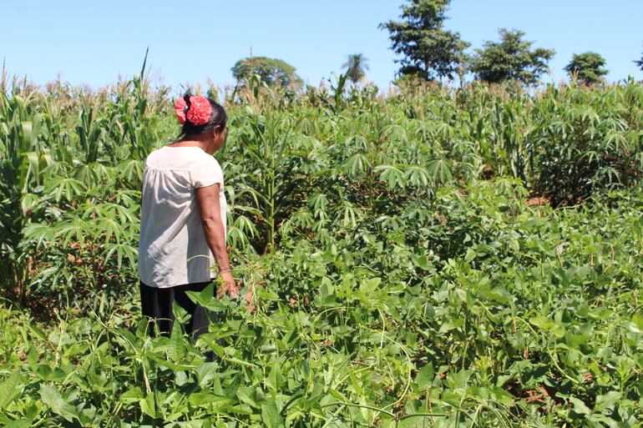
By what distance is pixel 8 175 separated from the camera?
3865 mm

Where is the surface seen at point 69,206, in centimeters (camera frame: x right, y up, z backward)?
(-169, 5, -396)

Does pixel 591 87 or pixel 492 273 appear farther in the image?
pixel 591 87

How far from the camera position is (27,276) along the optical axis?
3971mm

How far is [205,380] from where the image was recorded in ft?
5.10

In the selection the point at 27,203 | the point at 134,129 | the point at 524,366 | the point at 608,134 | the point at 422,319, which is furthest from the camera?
the point at 608,134

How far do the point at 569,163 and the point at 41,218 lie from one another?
513 centimetres

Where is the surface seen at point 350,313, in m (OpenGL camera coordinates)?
(0.11, -0.39, -2.33)

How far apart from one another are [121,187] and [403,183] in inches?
83.1

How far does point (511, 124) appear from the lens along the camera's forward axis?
720 cm

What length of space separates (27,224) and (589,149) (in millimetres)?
5272

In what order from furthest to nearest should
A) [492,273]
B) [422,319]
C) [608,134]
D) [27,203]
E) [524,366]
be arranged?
[608,134], [27,203], [492,273], [422,319], [524,366]

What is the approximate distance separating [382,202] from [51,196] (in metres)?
2.33

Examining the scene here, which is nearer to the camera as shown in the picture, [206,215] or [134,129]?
[206,215]

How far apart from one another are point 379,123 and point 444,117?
119 inches

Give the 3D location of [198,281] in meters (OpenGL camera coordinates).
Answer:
(-0.55, -0.30, -2.63)

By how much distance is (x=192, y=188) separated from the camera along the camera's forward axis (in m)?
2.49

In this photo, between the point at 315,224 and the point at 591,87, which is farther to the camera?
the point at 591,87

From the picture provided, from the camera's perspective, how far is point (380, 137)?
16.6 ft

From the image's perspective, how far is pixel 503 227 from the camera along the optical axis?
3.52 meters

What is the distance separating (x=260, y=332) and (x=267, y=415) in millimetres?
422

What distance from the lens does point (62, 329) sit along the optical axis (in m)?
2.11

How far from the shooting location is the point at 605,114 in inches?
247
